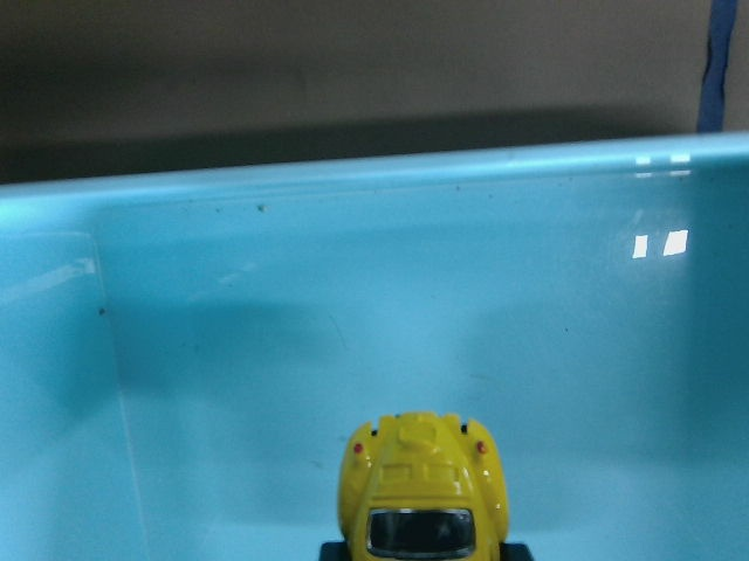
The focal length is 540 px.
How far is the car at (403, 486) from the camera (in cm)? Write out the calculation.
Physical size ≈ 4.2 cm
Edge pixels: (339, 486), (506, 486)
Apparent size = 506 - 339 = 167 px
Distance from the camera = focal length × physical size / apparent size = 540 × 4.2 / 167 = 13.6 cm
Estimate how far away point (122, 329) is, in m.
0.229
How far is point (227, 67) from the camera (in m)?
0.207
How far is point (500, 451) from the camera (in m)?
0.231
